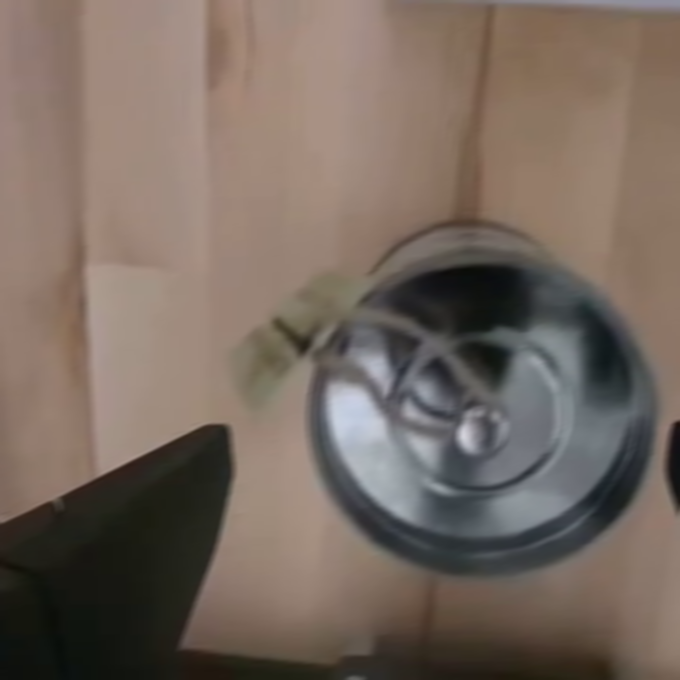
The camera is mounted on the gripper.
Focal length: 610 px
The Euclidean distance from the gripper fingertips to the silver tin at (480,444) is 0.02 metres.
